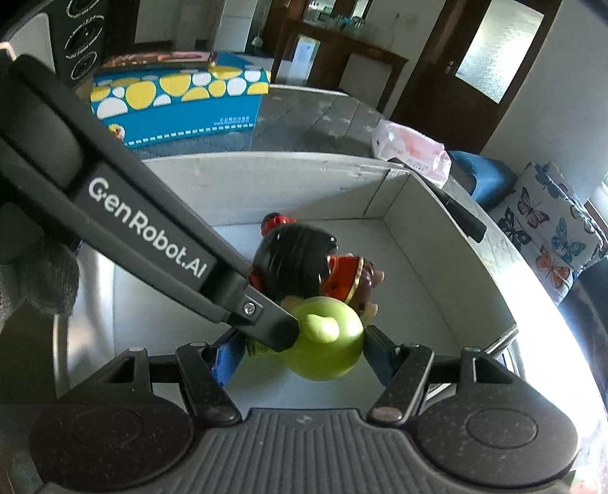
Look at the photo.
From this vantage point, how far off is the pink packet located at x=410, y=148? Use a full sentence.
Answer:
Seen from the camera, the pink packet located at x=410, y=148 lies at a depth of 367 mm.
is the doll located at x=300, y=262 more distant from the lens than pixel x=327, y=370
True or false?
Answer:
True.
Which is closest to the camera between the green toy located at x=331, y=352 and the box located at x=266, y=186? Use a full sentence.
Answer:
Looking at the green toy located at x=331, y=352 and the box located at x=266, y=186, what sits nearer the lens is the green toy.
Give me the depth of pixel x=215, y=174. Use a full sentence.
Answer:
Looking through the camera, pixel x=215, y=174 is about 193 mm away.
